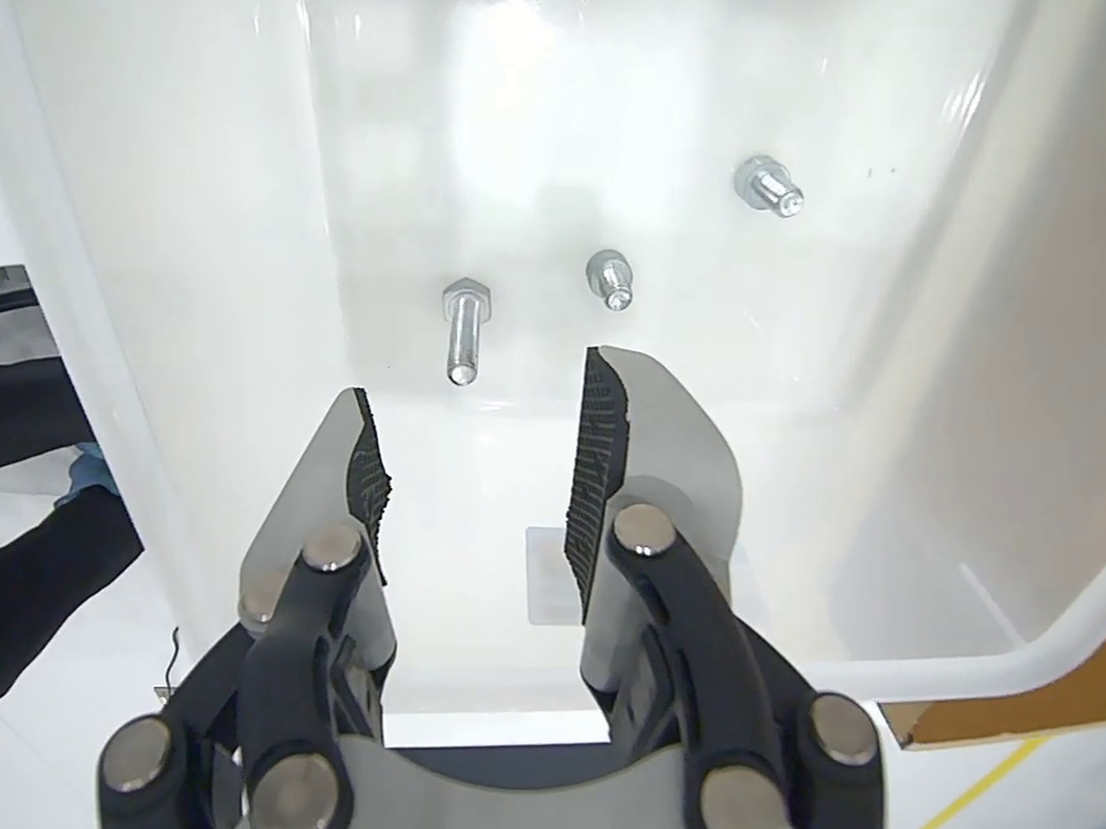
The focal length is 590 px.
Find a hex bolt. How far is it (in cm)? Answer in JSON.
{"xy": [461, 335], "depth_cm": 17.3}
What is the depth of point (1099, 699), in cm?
23.0
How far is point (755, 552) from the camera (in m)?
0.252
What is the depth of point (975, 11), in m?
0.134
